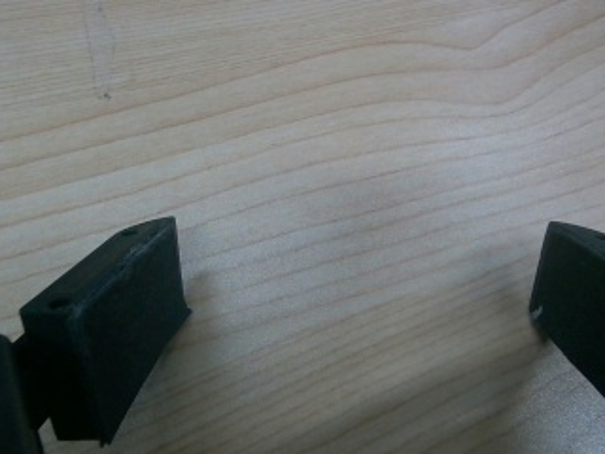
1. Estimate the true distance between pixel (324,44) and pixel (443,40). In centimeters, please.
roughly 4.1cm
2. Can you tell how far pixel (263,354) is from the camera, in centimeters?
9.5cm, roughly.
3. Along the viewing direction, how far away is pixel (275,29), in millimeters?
Estimated at 143mm.
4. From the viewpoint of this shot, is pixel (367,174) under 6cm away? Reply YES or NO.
NO
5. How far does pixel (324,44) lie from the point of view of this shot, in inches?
Depth: 5.5in.
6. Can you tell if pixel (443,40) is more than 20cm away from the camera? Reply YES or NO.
NO
